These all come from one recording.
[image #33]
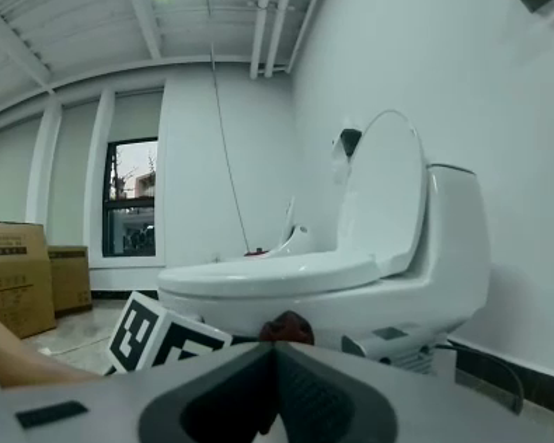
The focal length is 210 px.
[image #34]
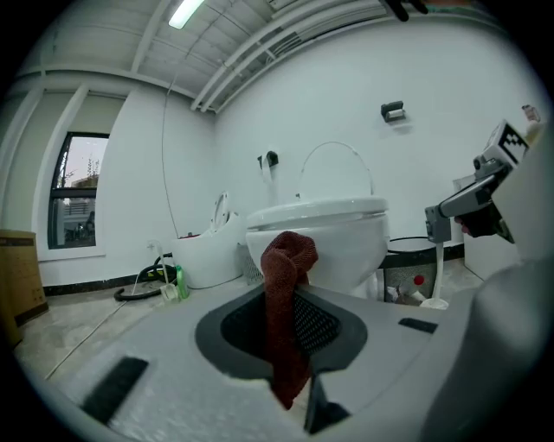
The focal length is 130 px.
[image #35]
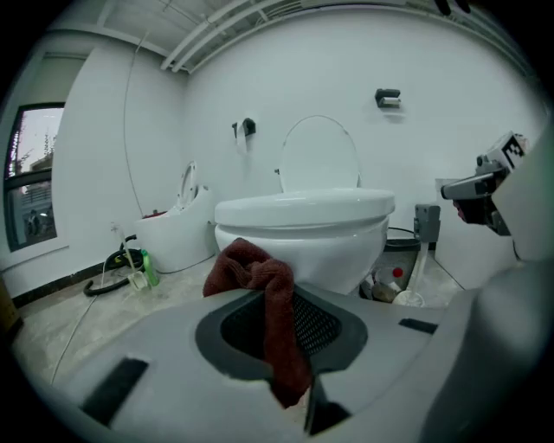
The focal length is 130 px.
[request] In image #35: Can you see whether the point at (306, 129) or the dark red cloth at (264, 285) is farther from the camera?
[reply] My answer is the point at (306, 129).
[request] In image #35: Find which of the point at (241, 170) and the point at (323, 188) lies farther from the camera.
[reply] The point at (241, 170), I'd say.
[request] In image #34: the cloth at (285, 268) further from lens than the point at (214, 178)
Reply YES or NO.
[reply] NO
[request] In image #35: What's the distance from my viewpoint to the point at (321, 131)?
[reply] I'd estimate 0.53 m.
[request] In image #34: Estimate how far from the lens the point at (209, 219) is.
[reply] 1.75 m, roughly.
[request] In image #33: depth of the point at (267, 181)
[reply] The point at (267, 181) sits about 2.26 m away.
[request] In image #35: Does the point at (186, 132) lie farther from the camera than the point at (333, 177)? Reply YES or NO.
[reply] YES
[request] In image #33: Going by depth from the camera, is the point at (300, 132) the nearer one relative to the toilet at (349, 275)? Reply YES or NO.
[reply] NO
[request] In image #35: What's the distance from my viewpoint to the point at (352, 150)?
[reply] Approximately 0.47 m.
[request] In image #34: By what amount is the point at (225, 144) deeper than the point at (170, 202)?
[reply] It's 0.35 m farther away.
